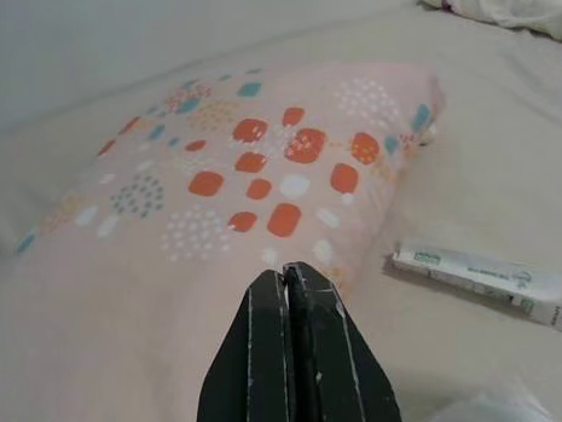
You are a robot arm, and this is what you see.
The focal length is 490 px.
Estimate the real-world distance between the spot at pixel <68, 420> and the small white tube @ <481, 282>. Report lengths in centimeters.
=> It's about 35.2 centimeters.
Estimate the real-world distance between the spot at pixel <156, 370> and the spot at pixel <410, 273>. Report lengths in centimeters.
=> It's about 27.2 centimeters.
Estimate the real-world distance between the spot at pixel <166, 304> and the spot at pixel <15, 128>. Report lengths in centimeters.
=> It's about 64.1 centimeters.
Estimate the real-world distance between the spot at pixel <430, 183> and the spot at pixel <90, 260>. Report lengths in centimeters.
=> It's about 37.8 centimeters.
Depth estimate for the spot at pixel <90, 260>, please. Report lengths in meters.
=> I'd estimate 0.398 meters.
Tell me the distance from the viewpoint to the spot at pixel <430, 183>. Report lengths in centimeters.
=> 57.5 centimeters from the camera.
